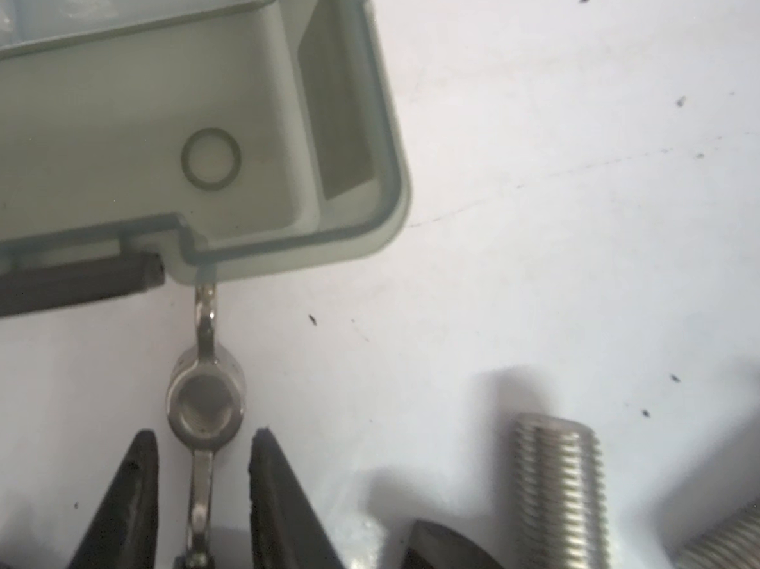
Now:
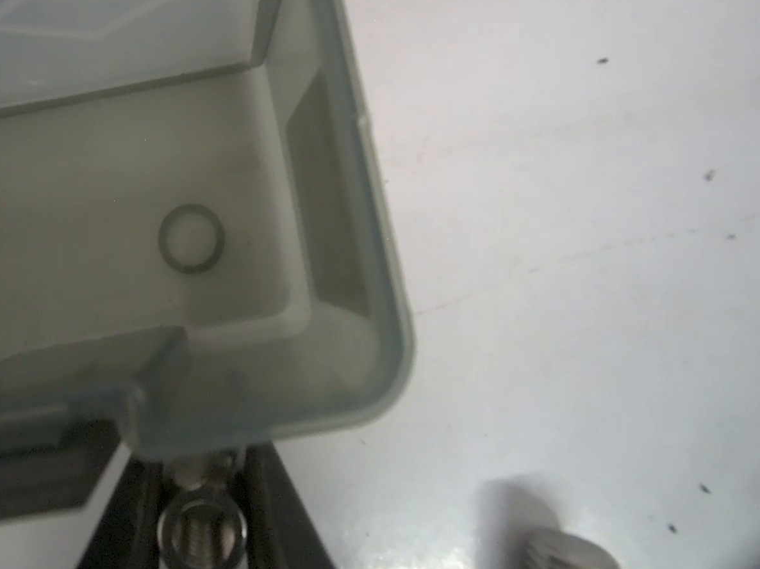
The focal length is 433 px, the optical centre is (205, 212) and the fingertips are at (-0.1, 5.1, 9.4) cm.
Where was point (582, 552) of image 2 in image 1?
[563, 423]
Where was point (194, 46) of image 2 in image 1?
out of view
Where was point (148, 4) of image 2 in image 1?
out of view
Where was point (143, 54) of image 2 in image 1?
out of view
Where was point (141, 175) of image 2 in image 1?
[165, 103]
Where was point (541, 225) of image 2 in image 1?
[527, 147]
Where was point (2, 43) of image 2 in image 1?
out of view
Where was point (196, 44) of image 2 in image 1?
out of view
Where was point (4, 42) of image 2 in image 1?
out of view
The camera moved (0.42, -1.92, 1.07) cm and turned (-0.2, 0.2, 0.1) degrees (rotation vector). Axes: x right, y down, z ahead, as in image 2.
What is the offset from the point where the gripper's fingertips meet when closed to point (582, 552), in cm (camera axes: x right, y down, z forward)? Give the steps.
Same point in image 1: (563, 423)
Lens distortion: small
With the camera's turn undone = (563, 423) rotated by (0.2, -0.2, -0.1) degrees = (560, 420)
Disparity in y = 420 - 552 = -132 px
Pixels from centre = 420 - 212 = 208 px
Depth = (focal length × move down - pixels from centre × move ahead) / disparity = (433 × (-1.92) - 208 × 1.07) / (-132) = (-831.36 - 222.56) / (-132) = -1053.92 / (-132) = 8.0 cm
Right of the camera ≈ 7.0 cm
Down from the camera ≈ 5.9 cm
From the fingertips = (right, down, depth) - fingertips = (7.0, 5.9, 8.0) - (-0.1, 5.1, 9.4) = (7.1, 0.8, -1.4) cm
Is that point where the fingertips would close? no
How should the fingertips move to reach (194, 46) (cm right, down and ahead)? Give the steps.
Same point in image 1: out of view, so can't triangulate
Depth by eye ≈ 9.3 cm
Right of the camera ≈ -0.2 cm
Down from the camera ≈ -3.3 cm
From the fingertips = (right, down, depth) - fingertips = (-0.2, -3.3, 9.3) - (-0.1, 5.1, 9.4) = (-0.1, -8.4, -0.1) cm
Is that point where the fingertips would close? no
